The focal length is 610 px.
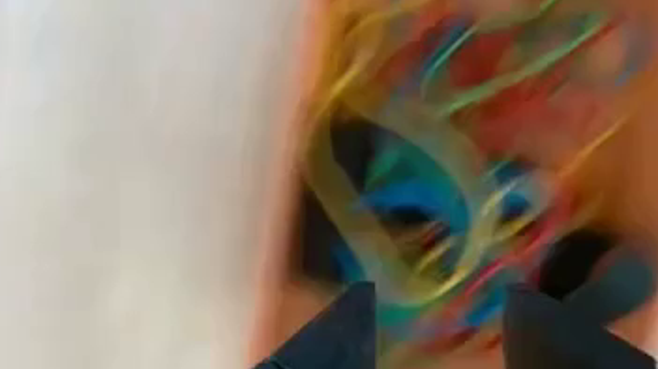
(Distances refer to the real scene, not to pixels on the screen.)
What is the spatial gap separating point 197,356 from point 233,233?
0.051m

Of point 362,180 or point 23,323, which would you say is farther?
point 23,323

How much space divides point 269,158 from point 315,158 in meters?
0.034

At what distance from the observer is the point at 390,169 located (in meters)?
0.202

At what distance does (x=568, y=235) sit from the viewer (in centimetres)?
22.0

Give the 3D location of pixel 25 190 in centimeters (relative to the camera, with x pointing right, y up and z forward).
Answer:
(-10.8, -0.2, 22.2)

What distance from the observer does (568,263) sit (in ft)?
0.705

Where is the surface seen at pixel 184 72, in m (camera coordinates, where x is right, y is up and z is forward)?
(-0.051, 0.040, 0.222)

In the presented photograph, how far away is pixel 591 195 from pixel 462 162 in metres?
0.062

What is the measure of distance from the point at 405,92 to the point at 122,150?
0.103m

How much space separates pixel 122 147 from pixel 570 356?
0.611ft

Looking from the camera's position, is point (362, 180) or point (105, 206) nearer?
point (362, 180)

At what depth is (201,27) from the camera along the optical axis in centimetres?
22.1

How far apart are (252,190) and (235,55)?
50 millimetres

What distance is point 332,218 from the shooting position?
0.661ft

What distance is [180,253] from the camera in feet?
0.756

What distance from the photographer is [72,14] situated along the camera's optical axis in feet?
0.709

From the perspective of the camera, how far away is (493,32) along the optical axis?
21.7 centimetres

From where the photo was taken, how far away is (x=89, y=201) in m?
0.225

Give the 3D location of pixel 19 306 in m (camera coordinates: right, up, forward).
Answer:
(-0.113, -0.045, 0.227)
